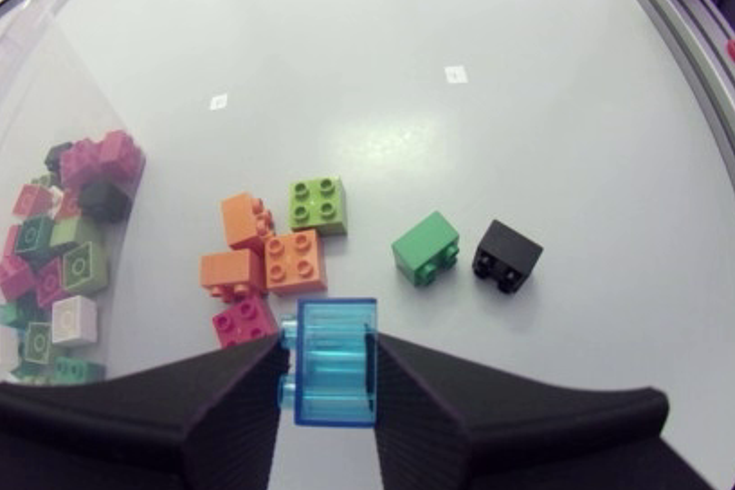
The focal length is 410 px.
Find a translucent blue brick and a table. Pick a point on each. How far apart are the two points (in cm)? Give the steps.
Translucent blue brick: at (328, 352), depth ≈ 9.6 cm
Table: at (577, 119), depth ≈ 24.6 cm
Gap across the image ≈ 21.1 cm
Depth gap = 24.6 - 9.6 = 15.0 cm
Total distance = √(gap across the image² + depth gap²) = √(21.1² + 15.0²) = 25.9 cm
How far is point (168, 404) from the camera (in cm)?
4.9
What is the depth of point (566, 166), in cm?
23.5
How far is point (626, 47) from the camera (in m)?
0.260
